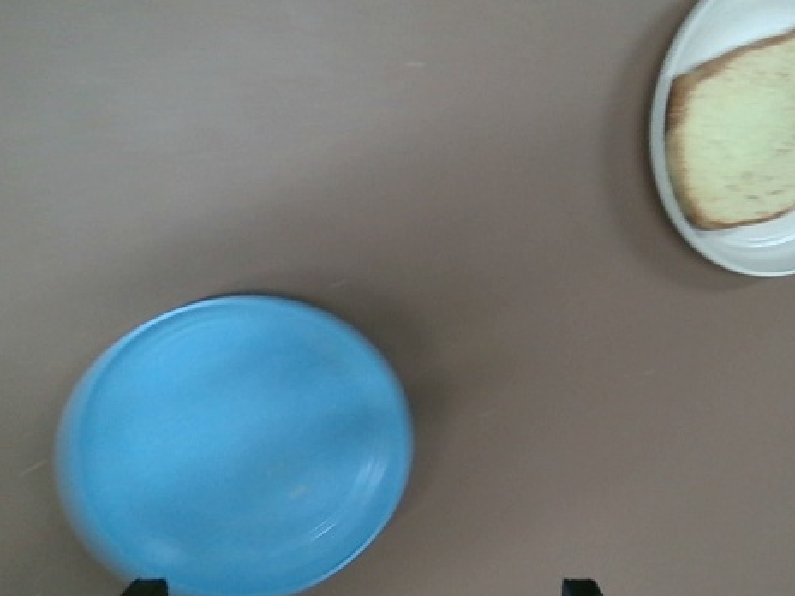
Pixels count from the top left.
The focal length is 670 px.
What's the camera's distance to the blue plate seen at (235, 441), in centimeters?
Its depth is about 41.0 centimeters.

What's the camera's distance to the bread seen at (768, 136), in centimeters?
Its depth is about 42.3 centimeters.

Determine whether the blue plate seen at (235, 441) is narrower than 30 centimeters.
yes

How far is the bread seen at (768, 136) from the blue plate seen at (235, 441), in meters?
About 0.389 meters.

